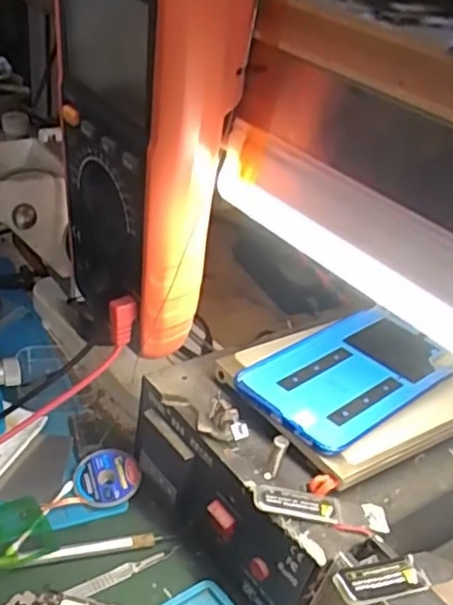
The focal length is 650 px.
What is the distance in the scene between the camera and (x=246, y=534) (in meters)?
0.349

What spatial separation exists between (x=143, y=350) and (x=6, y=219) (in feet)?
0.500

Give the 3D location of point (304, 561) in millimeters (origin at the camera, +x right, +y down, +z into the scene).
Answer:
(40, 132, 320)

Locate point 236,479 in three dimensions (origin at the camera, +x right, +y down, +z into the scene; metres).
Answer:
(0.006, 0.098, 0.351)

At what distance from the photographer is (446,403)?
399 mm

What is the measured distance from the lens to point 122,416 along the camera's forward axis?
506 mm

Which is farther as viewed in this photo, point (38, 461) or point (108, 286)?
point (38, 461)

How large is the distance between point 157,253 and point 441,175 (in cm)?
12.5

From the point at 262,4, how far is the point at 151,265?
0.109 meters

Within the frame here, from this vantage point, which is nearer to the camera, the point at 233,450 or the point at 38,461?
the point at 233,450

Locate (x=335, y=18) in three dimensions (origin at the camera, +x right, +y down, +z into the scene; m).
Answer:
(0.035, -0.093, 0.253)

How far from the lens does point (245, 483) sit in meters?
0.345

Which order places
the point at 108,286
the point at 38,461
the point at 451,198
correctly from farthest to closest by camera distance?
the point at 38,461
the point at 108,286
the point at 451,198

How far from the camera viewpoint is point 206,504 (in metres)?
0.371

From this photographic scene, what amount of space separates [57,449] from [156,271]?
0.682 ft

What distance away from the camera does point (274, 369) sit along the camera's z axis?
1.312 feet

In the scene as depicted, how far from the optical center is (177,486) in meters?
0.392

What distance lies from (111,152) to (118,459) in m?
0.221

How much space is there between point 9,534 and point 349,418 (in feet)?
0.726

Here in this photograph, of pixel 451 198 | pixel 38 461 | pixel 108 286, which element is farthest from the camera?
pixel 38 461

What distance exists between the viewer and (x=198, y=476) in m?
0.376

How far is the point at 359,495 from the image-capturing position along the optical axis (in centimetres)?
35.0
